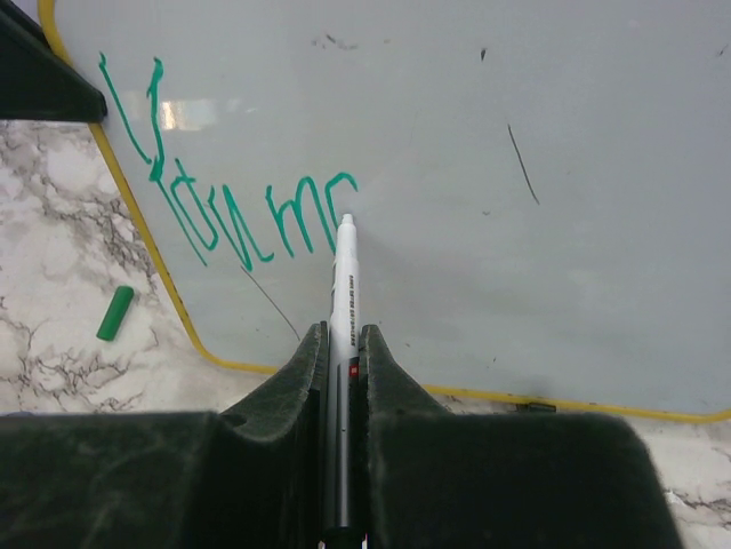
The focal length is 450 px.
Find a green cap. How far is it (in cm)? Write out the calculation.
Pixel: (115, 312)
Edges: (104, 340), (128, 285)
Size in the image = √((128 - 104)² + (340 - 285)²) = 60 px
Real size ≈ 4.3 cm
Depth = focal length · real size / size in the image = 450 · 4.3 / 60 = 32.2 cm
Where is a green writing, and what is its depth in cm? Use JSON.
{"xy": [230, 211], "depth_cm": 20.4}
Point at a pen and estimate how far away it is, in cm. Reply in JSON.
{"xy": [345, 287], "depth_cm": 15.5}
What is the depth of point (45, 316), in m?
0.346
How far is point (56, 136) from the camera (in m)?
0.453
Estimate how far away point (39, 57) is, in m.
0.163
